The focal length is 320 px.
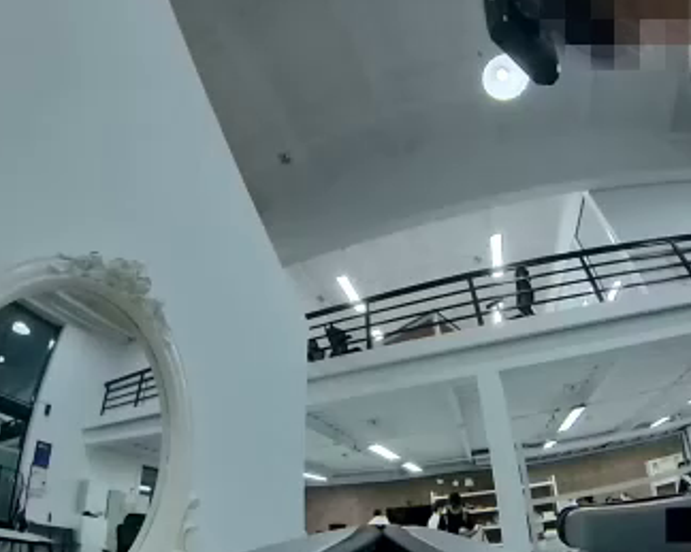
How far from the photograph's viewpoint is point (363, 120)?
4296 millimetres

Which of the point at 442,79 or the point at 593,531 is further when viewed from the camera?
the point at 442,79

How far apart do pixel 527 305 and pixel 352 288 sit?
3.026 meters

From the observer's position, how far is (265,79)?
4.015 meters

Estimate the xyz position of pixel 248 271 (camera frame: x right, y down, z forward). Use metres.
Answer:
(-0.346, -0.022, 1.157)

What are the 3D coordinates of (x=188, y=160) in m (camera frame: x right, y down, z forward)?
(-0.483, -0.374, 0.986)

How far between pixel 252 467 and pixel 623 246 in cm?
465.4

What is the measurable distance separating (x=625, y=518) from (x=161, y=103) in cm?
127.8

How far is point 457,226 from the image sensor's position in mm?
4871

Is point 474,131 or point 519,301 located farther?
point 474,131

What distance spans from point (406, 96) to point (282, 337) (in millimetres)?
3899

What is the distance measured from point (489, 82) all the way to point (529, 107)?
2.385ft

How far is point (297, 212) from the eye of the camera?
5.255 m

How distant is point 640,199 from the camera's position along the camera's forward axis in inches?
151.80

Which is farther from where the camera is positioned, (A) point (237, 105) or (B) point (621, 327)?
(A) point (237, 105)

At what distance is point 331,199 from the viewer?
16.526 ft

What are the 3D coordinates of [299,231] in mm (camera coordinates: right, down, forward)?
(-762, -756, 5513)

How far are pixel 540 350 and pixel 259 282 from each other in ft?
9.256

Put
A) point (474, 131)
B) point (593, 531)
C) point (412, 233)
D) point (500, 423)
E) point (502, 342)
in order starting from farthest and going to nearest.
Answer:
point (412, 233)
point (474, 131)
point (502, 342)
point (500, 423)
point (593, 531)

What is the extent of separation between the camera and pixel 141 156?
779 millimetres

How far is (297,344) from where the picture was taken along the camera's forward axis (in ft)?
4.621

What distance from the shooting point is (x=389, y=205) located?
498.0cm

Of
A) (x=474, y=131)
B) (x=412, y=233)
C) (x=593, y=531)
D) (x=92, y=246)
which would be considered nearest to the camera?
(x=593, y=531)
